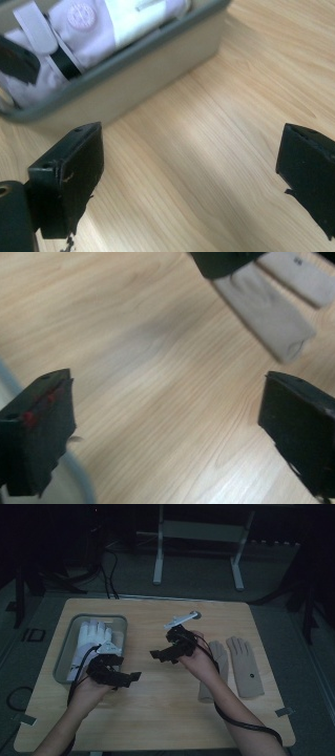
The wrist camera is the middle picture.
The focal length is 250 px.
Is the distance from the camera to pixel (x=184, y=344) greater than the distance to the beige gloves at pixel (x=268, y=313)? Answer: No.
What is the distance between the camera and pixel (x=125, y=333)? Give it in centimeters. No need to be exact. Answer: It's roughly 27 cm from the lens.
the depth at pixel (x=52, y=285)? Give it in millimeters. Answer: About 278 mm.
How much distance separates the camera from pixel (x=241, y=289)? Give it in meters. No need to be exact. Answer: Close to 0.36 m.
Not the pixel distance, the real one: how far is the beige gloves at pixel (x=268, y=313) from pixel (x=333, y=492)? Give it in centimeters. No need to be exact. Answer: About 31 cm, straight-line.
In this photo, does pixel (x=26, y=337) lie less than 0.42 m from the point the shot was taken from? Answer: Yes.
